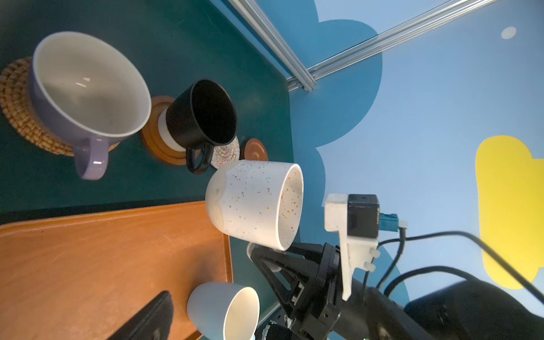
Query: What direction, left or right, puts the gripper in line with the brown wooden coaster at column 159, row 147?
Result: left
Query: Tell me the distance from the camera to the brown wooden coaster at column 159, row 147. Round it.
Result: 30cm
